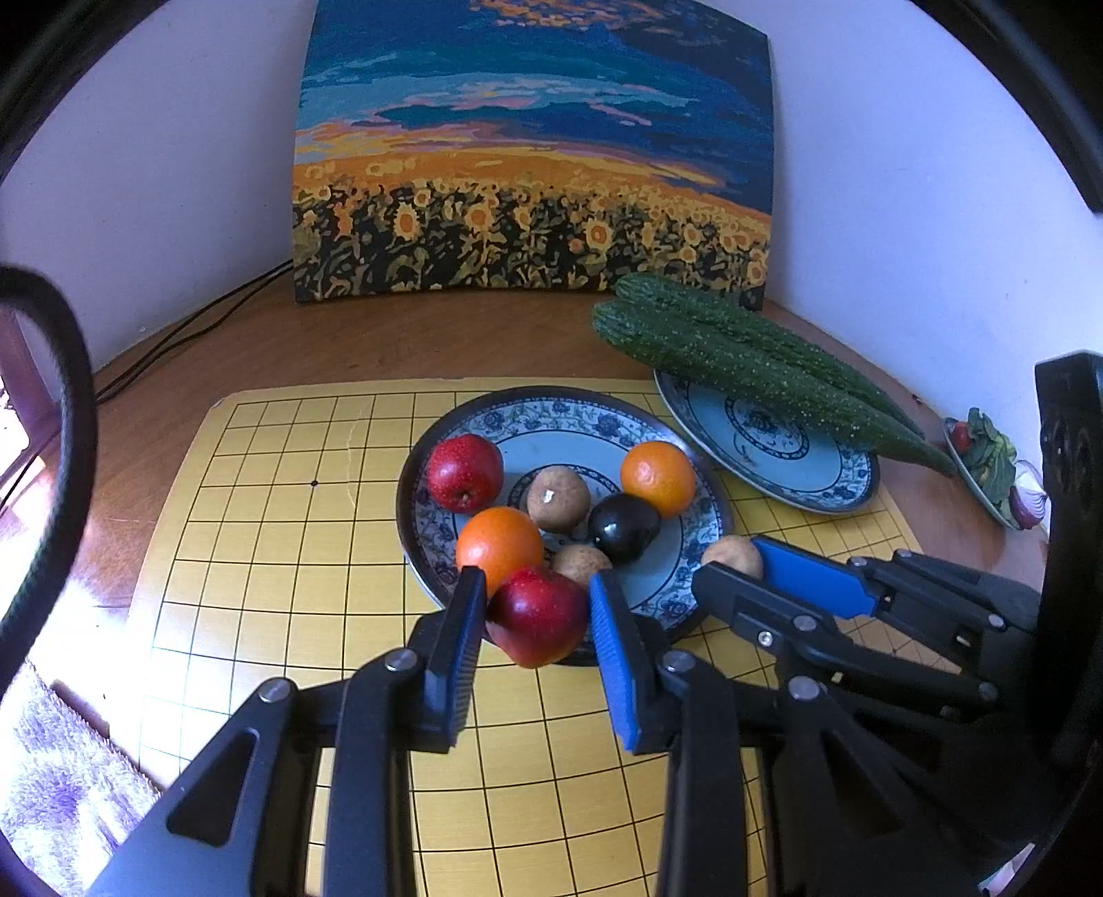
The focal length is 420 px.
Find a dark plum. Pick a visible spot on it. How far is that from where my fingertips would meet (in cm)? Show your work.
Where the fingertips would meet: pixel (533, 580), depth ~ 13.1 cm
Dark plum: pixel (622, 526), depth ~ 15.8 cm
Ahead = object depth - fingertip depth = 15.8 - 13.1 = 2.7 cm
Right of the fingertips ~ 3.4 cm
Down from the fingertips ~ -1.3 cm
Straight-line distance = sqrt(ahead**2 + right**2 + down**2) = sqrt(2.7**2 + 3.4**2 + (-1.3)**2) = 4.5 cm
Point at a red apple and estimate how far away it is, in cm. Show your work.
Position in the image: (464, 471)
Edge pixels: (456, 513), (473, 434)
Span in pixels = sqrt((473 - 456)**2 + (513 - 434)**2) = 81 px
Actual span ~ 3.2 cm
Distance = focal length * actual span / span in pixels = 420 * 3.2 / 81 = 16.6 cm
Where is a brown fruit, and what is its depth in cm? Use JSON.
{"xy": [733, 556], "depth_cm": 13.5}
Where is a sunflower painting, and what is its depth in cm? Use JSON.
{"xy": [531, 159], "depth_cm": 29.8}
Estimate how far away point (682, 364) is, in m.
0.227
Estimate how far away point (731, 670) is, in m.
0.146
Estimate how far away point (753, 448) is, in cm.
23.4
